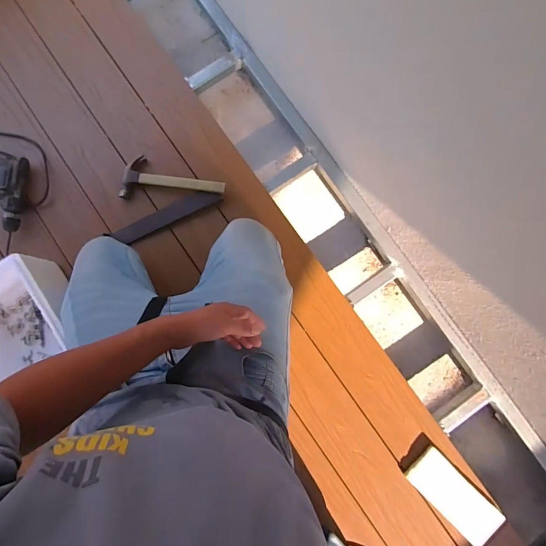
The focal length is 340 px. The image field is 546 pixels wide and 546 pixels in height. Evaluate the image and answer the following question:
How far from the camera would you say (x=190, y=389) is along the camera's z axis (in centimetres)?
46.4

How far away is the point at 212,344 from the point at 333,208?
0.653 meters

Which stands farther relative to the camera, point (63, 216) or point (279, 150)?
point (279, 150)

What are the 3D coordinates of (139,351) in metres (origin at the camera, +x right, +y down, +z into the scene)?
(-0.177, 0.104, 0.443)

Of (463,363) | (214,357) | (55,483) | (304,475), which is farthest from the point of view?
(463,363)

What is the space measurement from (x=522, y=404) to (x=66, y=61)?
5.193ft

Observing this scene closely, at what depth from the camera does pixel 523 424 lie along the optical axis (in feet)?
3.124

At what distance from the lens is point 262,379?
22.92 inches

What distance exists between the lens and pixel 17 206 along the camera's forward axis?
886 mm

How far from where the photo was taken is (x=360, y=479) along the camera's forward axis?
89.7cm

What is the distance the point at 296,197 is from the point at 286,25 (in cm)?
46.8

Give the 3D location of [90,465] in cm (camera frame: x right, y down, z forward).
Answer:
(-13.7, 14.4, 25.2)

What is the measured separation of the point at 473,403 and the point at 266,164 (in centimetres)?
87.9

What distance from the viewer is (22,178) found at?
87.0cm

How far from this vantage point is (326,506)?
0.879 metres

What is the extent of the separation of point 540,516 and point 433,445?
1.316 ft

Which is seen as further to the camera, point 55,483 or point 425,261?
point 425,261

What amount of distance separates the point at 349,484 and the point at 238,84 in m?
1.203

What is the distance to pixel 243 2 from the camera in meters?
0.933

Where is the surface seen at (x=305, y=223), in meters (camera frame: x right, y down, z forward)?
(0.100, -0.157, 1.084)

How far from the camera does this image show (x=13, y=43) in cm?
94.8

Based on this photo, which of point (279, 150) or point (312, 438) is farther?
point (279, 150)

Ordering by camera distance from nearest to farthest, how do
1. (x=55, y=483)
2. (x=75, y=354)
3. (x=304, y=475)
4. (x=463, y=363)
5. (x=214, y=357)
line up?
(x=55, y=483) < (x=75, y=354) < (x=214, y=357) < (x=304, y=475) < (x=463, y=363)
